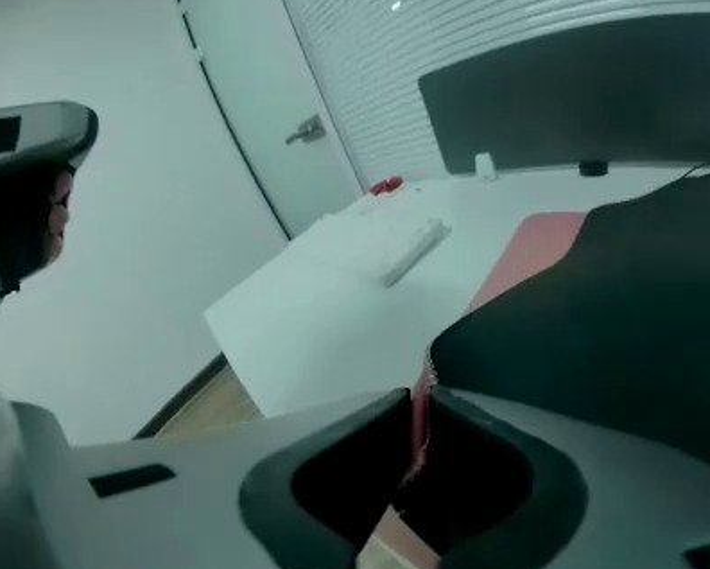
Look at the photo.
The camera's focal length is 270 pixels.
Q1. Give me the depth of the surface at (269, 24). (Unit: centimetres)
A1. 68.6

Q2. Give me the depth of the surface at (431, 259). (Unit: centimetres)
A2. 35.0

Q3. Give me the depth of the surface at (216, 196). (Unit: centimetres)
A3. 155.4

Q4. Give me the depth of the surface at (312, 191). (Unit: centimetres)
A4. 115.0

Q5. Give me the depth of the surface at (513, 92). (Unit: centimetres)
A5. 34.6

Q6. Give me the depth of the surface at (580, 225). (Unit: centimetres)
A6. 24.9

